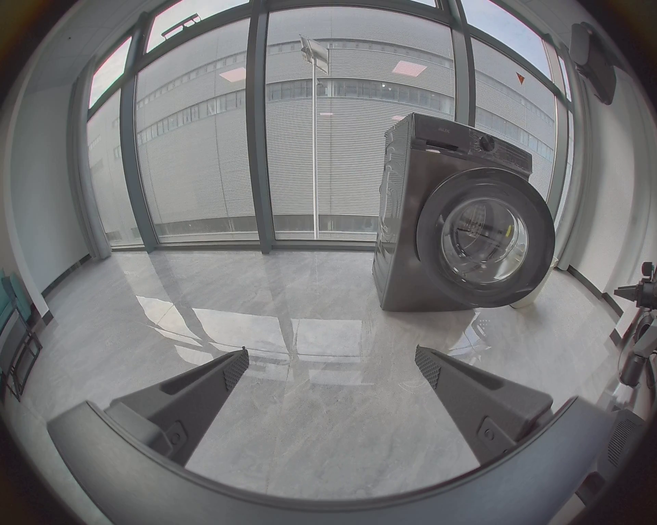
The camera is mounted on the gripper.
Question: Work out how far the grey front-loading washing machine seen at 410,225 is from the camera's viewpoint. Use centimetres. No need to be exact. Just the number.
Answer: 60

Question: Work out how far the spot at pixel 435,184 is from the camera's viewpoint. Use centimetres. No need to be exact. Just the number.
Answer: 52

Question: Work out how far the spot at pixel 208,307 is from the camera's viewpoint. Use centimetres. No need to be exact. Just the number.
Answer: 84

Question: Work out how far the spot at pixel 270,363 is from the camera's viewpoint. Use centimetres. No need to be exact. Just the number.
Answer: 60

Question: Work out how far the spot at pixel 210,227 is from the camera's viewpoint. Use centimetres. No need to be exact. Just the number.
Answer: 142

